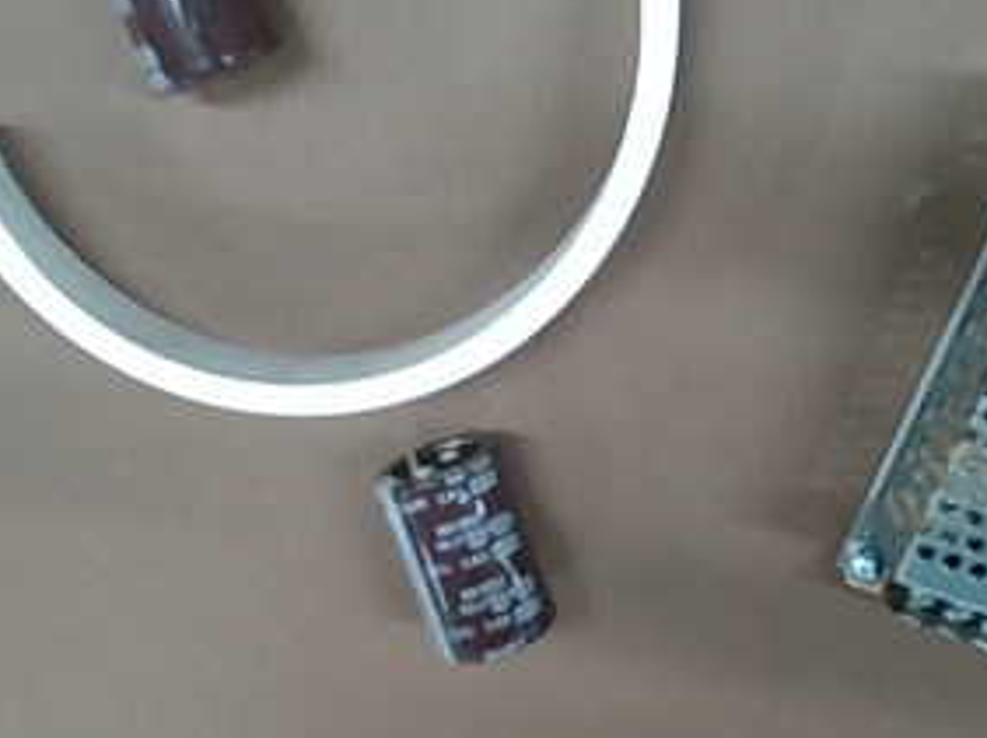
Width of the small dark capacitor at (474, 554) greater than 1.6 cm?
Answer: yes
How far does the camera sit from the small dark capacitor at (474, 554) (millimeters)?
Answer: 310 mm
